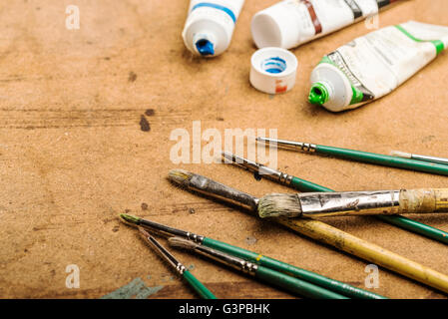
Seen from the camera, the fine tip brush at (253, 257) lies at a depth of 26 centimeters.
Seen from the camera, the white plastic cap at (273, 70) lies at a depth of 36 centimeters.
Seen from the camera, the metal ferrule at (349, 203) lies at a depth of 27 centimeters.
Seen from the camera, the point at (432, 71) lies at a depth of 36 centimeters.
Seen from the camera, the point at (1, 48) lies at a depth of 37 centimeters.
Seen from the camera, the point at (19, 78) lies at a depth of 35 centimeters.
